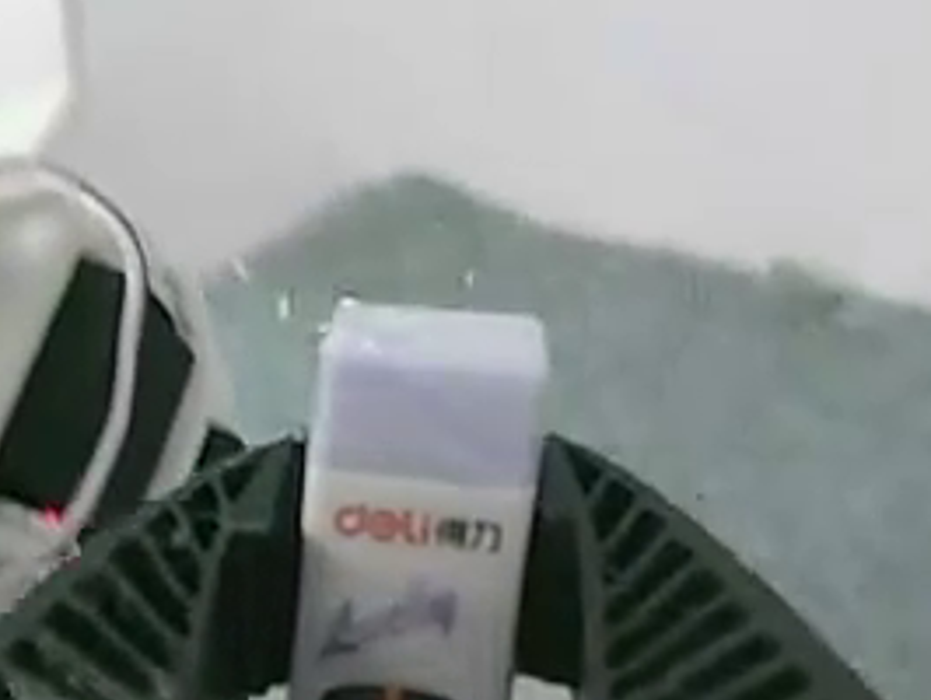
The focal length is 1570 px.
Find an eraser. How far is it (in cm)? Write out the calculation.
Position in the image: (400, 677)
Edge pixels: (291, 651), (511, 669)
Apparent span = sqrt((511 - 291)**2 + (669 - 651)**2) = 221 px
True span ~ 1.7 cm
Distance = focal length * true span / apparent span = 1570 * 1.7 / 221 = 12.1 cm
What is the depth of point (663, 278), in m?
0.62
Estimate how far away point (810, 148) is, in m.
0.57
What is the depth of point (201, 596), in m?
0.11
